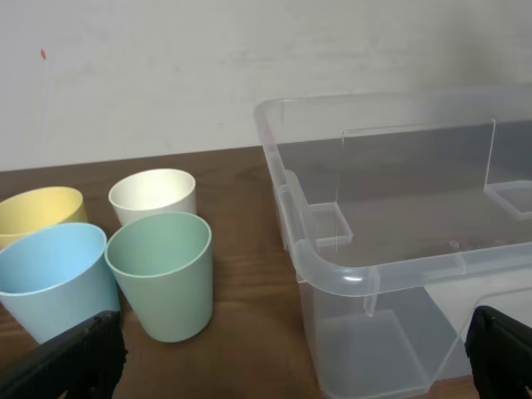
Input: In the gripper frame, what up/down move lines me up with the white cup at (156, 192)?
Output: The TCP, moving up or down in gripper coordinates to center on the white cup at (156, 192), needs to go 8.1 centimeters down.
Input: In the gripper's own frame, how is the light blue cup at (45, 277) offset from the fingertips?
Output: In the end effector's own frame, reaching the light blue cup at (45, 277) takes a move of 19.4 centimeters to the left, 10.9 centimeters down and 15.8 centimeters forward.
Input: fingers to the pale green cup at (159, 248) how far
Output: The pale green cup at (159, 248) sits 24.0 centimeters from the gripper's fingertips.
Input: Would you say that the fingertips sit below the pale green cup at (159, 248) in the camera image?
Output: Yes.
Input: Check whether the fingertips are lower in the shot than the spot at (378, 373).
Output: No.
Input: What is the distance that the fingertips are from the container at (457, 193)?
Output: The distance separating the container at (457, 193) from the fingertips is 43.2 centimeters.
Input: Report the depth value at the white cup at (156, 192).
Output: The white cup at (156, 192) lies at roughly 36.5 centimeters from the camera.
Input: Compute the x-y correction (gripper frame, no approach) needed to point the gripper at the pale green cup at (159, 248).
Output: In the gripper's own frame, pointing the fingers straight at the pale green cup at (159, 248) calls for a shift of 11.0 centimeters to the left and 10.1 centimeters down.
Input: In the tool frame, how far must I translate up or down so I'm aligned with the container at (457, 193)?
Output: The gripper's vertical error to the container at (457, 193), expressed in its own frame, is 12.4 centimeters down.
